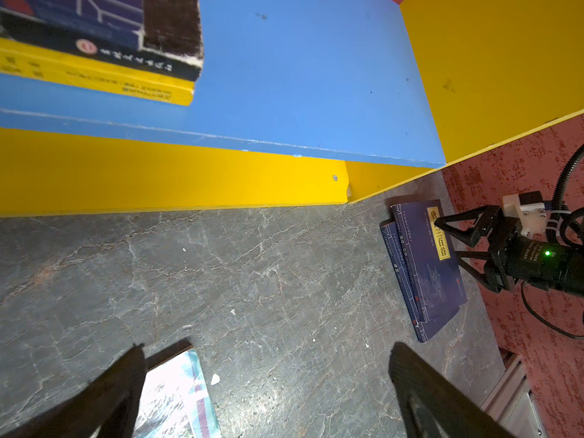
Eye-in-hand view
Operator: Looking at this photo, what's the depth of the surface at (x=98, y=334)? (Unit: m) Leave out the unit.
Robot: 0.187
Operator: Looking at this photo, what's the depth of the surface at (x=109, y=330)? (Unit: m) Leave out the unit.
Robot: 0.192
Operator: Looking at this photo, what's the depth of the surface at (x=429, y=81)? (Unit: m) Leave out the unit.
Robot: 0.302
